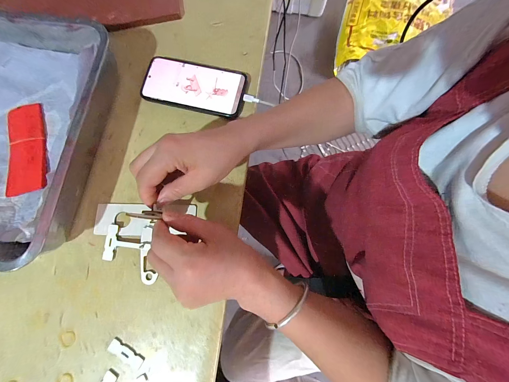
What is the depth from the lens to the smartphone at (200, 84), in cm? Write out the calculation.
Edge pixels: (145, 75), (243, 97)
Actual size across the view ≈ 16.2 cm
Apparent size = √((243 - 145)² + (97 - 75)²) = 100 px
Focal length ≈ 220 px
Distance = focal length × actual size / apparent size = 220 × 16.2 / 100 = 35.6 cm
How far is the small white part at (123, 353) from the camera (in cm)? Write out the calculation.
Edge pixels: (110, 342), (142, 365)
Actual size across the view ≈ 5.1 cm
Apparent size = √((142 - 110)² + (365 - 342)²) = 39 px
Distance = focal length × actual size / apparent size = 220 × 5.1 / 39 = 28.8 cm
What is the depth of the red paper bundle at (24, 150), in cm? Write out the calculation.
Edge pixels: (28, 104), (27, 193)
Actual size across the view ≈ 13.5 cm
Apparent size = √((28 - 27)² + (193 - 104)²) = 89 px
Distance = focal length × actual size / apparent size = 220 × 13.5 / 89 = 33.4 cm
